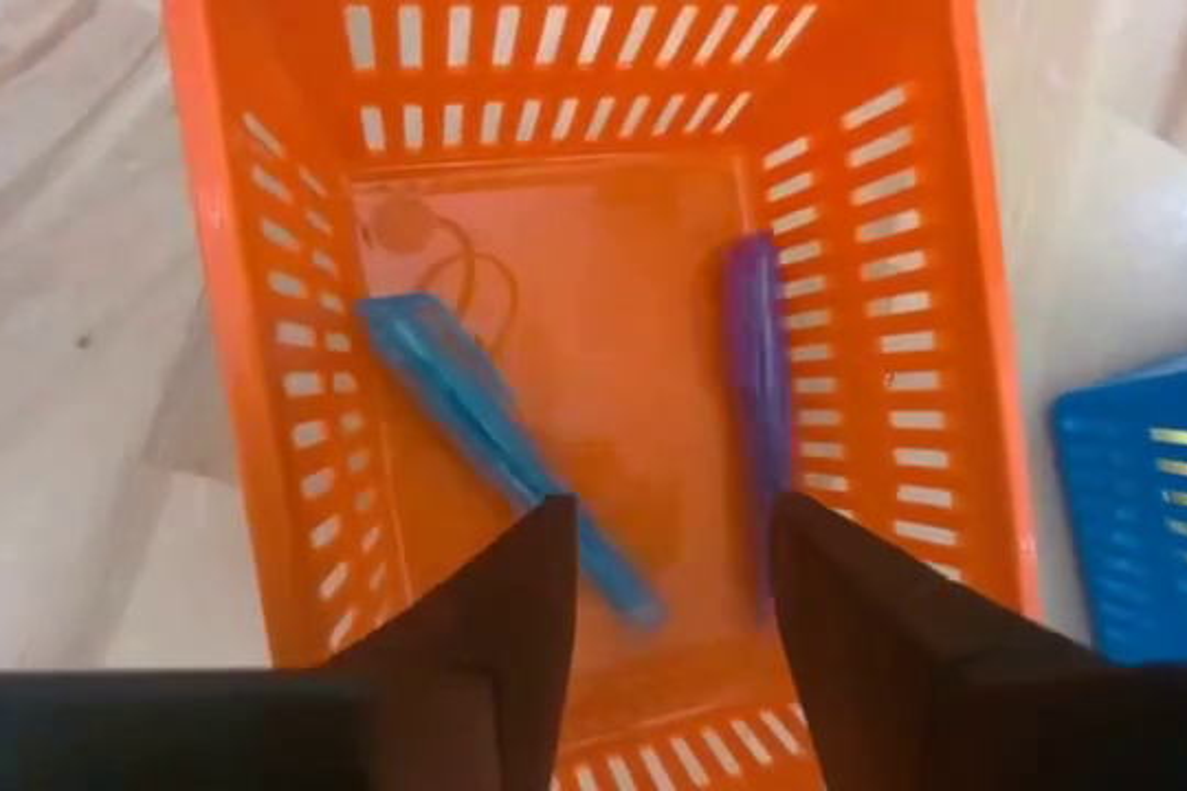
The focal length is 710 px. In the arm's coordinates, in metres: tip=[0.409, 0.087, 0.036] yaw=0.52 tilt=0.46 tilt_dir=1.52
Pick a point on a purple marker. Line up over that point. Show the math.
Purple marker: pixel (755, 396)
Going straight down, the gripper lands at: (610, 490)
Gap right in the image ≈ 0.031 m
Gap up in the image ≈ 0.020 m
Image right, in the arm's axes = (cos(yaw), sin(yaw)) = (cos(0.52), sin(0.52)) = (0.868, 0.497)
Image up, in the arm's axes = (-sin(yaw), cos(yaw)) = (-0.497, 0.868)
Move = gap right · image right + gap up · image up = 0.031 · (0.868, 0.497) + 0.020 · (-0.497, 0.868) = (0.017, 0.033) m
Target = tip + move = (0.409, 0.087) + (0.017, 0.033) = (0.426, 0.120) m
Distance to move = √(0.017² + 0.033²) = 0.037 m
Lined up already (within 0.02 m)? 0.037 ≥ 0.02, so no
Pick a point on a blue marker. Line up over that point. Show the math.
Blue marker: pixel (497, 449)
Going straight down, the gripper lands at: (610, 490)
Gap right in the image ≈ -0.025 m
Gap up in the image ≈ 0.009 m
Image right, in the arm's axes = (cos(yaw), sin(yaw)) = (cos(0.52), sin(0.52)) = (0.868, 0.497)
Image up, in the arm's axes = (-sin(yaw), cos(yaw)) = (-0.497, 0.868)
Move = gap right · image right + gap up · image up = -0.025 · (0.868, 0.497) + 0.009 · (-0.497, 0.868) = (-0.026, -0.005) m
Target = tip + move = (0.409, 0.087) + (-0.026, -0.005) = (0.383, 0.082) m
Distance to move = √((-0.026)² + (-0.005)²) = 0.026 m
Lined up already (within 0.02 m)? 0.026 ≥ 0.02, so no
